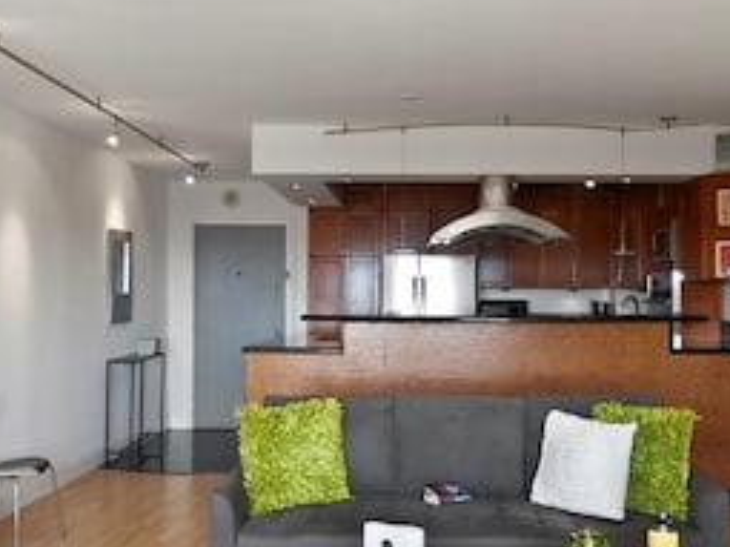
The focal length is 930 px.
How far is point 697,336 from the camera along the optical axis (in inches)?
283

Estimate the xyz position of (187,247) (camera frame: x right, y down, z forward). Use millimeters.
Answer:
(-1791, -258, 9635)

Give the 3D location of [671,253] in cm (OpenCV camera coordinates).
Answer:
(258, -17, 764)

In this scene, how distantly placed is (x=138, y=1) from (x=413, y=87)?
189 cm

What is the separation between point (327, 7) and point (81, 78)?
1.92m

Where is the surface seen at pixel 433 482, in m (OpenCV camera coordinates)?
(0.33, 0.99, 4.38)

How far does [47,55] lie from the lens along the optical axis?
4652 mm

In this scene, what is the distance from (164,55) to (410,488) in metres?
2.41

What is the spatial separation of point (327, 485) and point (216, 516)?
0.59 meters

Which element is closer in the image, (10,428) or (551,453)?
(551,453)

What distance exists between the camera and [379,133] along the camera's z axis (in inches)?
258

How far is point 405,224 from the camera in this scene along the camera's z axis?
27.9 feet

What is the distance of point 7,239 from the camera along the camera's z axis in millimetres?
5958

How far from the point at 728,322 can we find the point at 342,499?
4044 millimetres

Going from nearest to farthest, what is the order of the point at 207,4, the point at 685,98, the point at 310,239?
the point at 207,4, the point at 685,98, the point at 310,239

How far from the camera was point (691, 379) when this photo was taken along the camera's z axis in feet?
19.3

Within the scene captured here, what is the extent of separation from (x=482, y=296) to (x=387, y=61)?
409 centimetres

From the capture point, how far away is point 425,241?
332 inches

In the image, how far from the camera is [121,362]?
26.5 ft

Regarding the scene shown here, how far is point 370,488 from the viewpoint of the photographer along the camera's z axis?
14.5 feet

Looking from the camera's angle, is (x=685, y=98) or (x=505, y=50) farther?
(x=685, y=98)

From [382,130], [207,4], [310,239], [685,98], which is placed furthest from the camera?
[310,239]

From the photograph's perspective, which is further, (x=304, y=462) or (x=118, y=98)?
(x=118, y=98)
